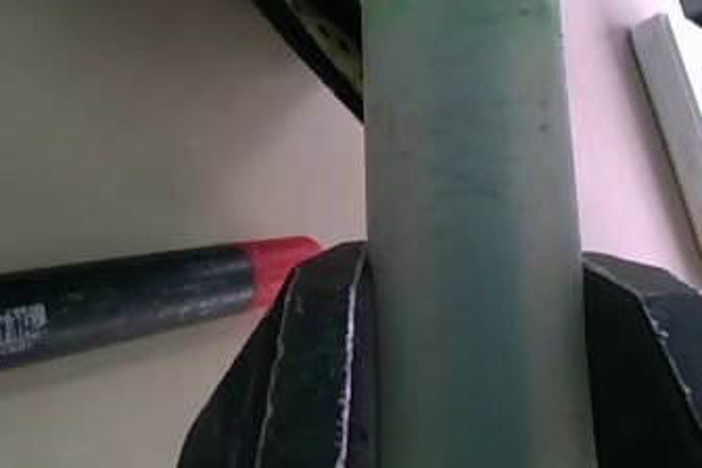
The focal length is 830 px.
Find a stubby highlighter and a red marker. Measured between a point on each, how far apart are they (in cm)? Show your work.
Stubby highlighter: at (469, 186), depth ≈ 8.8 cm
Red marker: at (34, 312), depth ≈ 13.7 cm
Difference in the image plane ≈ 7.2 cm
Depth difference = 13.7 − 8.8 = 4.9 cm
Straight-line distance = √(difference in the image plane² + depth difference²) = √(7.2² + 4.9²) = 8.7 cm
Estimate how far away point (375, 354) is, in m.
0.083
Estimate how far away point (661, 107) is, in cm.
48.5
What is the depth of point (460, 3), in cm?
9.4
